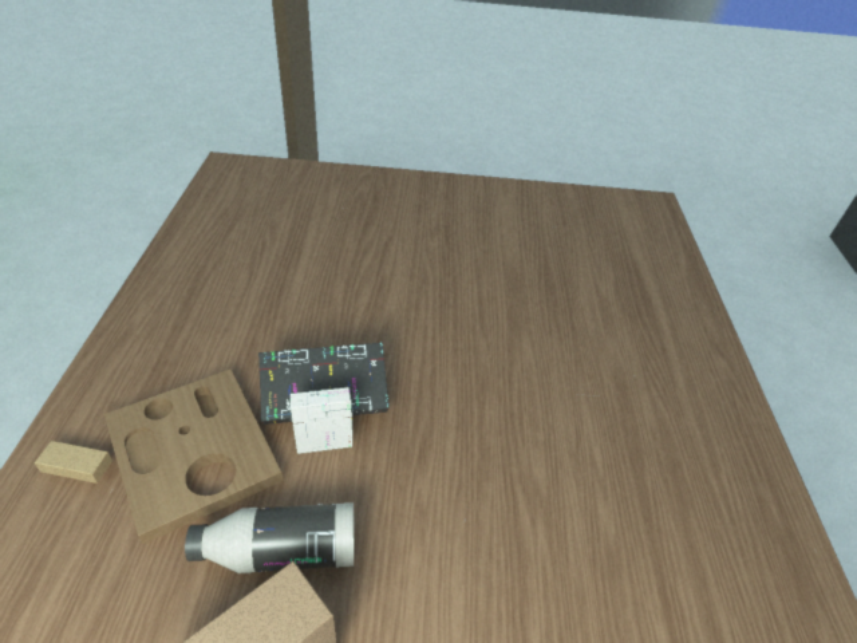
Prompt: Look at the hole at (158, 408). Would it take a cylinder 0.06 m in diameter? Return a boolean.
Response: false

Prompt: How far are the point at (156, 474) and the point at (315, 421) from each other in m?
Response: 0.16

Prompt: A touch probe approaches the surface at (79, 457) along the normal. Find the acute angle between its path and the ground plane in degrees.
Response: 90

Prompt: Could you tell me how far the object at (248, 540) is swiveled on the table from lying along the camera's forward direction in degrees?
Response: 81

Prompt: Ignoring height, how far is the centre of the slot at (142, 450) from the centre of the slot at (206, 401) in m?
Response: 0.08

